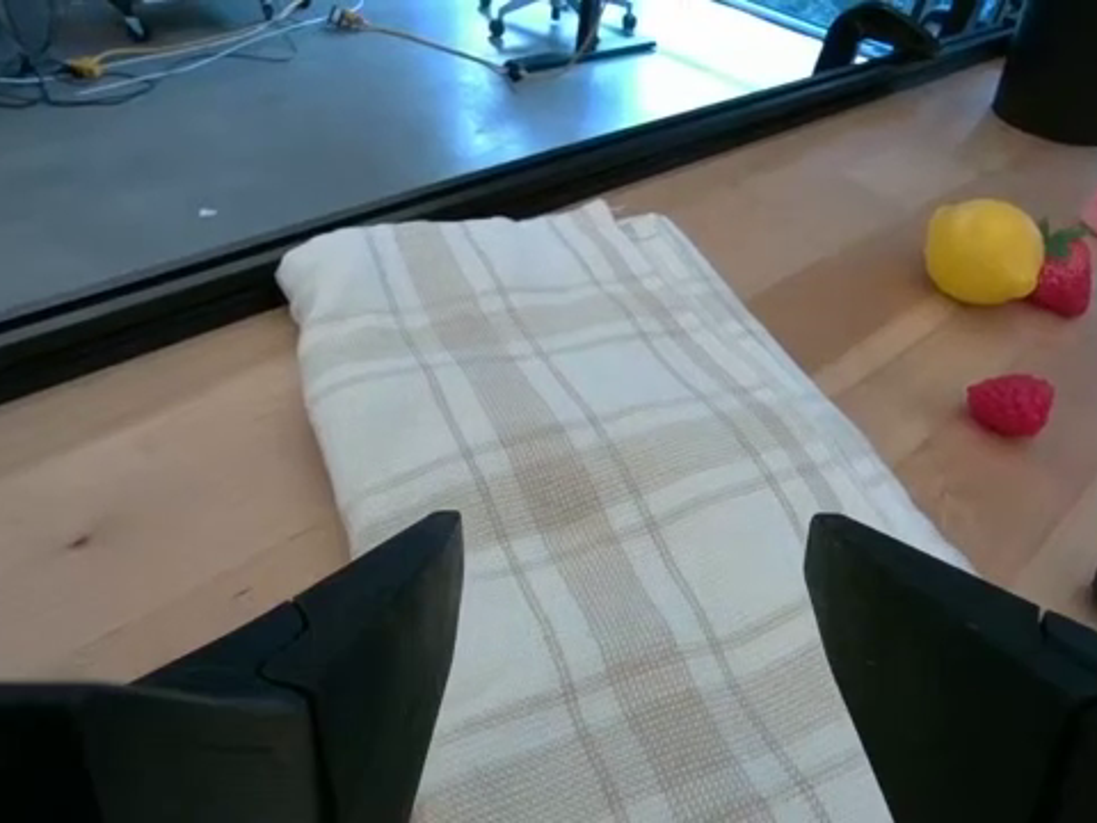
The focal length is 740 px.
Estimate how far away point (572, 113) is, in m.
2.434
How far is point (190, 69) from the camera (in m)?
2.451
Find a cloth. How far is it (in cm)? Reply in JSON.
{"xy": [554, 389], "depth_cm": 24.7}
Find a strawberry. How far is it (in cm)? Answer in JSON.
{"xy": [1011, 401], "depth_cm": 27.2}
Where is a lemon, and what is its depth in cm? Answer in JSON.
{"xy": [986, 243], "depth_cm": 32.1}
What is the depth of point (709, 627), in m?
0.194
